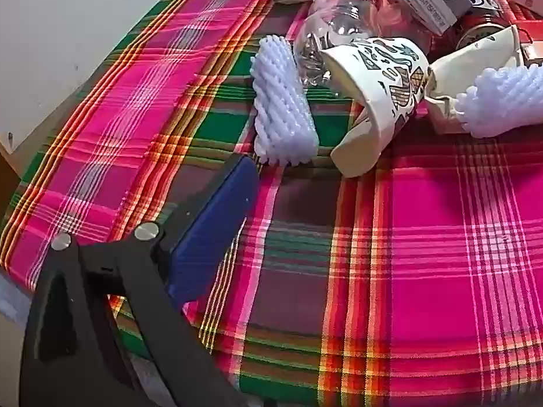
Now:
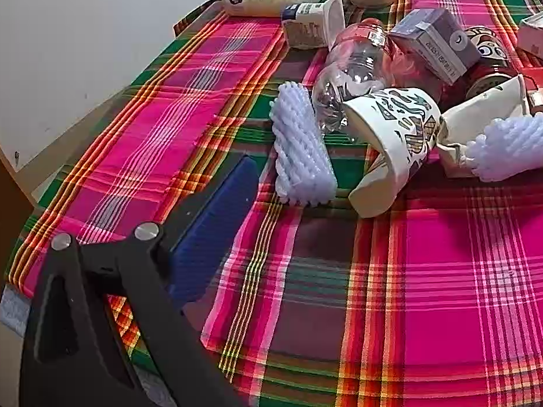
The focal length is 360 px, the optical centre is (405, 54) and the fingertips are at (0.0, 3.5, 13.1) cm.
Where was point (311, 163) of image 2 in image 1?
[291, 119]
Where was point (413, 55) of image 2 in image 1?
[400, 4]
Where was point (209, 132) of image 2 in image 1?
[189, 91]
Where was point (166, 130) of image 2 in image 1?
[146, 92]
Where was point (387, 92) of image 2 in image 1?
[371, 41]
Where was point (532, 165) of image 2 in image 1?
[527, 121]
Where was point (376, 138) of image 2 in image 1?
[358, 90]
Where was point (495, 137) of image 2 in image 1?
[487, 89]
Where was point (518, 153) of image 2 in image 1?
[512, 107]
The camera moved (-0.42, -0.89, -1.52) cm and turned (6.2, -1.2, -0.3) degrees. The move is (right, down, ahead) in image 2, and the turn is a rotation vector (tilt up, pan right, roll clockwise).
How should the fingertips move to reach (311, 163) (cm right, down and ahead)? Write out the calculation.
In image 1: (291, 119)
Lens distortion: small
Corrected for the turn = (291, 119) rotated by (-6.2, 1.2, 0.3) degrees = (296, 159)
Parallax in x = 296 - 311 = -15 px
Pixels from centre = 296 - 405 = -109 px
Depth = (focal length × move right - pixels from centre × move ahead) / parallax = (360 × (-0.42) - (-109) × (-1.52)) / (-15) = (-151.2 - 165.68) / (-15) = -316.88 / (-15) = 21.1 cm
Right of the camera ≈ -5.8 cm
Down from the camera ≈ 6.8 cm
Offset = (right, down, depth) - fingertips = (-5.8, 6.8, 21.1) - (0.0, 3.5, 13.1) = (-5.8, 3.3, 8.0) cm
If I closed now, would that point be between the fingertips? no
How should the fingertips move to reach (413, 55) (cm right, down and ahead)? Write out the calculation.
In image 1: (400, 4)
Lens distortion: small
Corrected for the turn = (400, 4) rotated by (-6.2, 1.2, 0.3) degrees = (408, 43)
Parallax in y = 43 - 55 = -12 px
Pixels from centre = 43 - 54 = -11 px
Depth = (focal length × move down - pixels from centre × move ahead) / parallax = (360 × (-0.89) - (-11) × (-1.52)) / (-12) = (-320.4 - 16.72) / (-12) = -337.12 / (-12) = 28.1 cm
Right of the camera = (x - centre x) × depth / focal length = (413 - 405) × 28.1 / 360 = 0.6 cm
Down from the camera = (y - centre y) × depth / focal length = (55 - 54) × 28.1 / 360 = 0.1 cm
Offset = (right, down, depth) - fingertips = (0.6, 0.1, 28.1) - (0.0, 3.5, 13.1) = (0.6, -3.4, 15.0) cm
If I closed now, would that point be between the fingertips? no
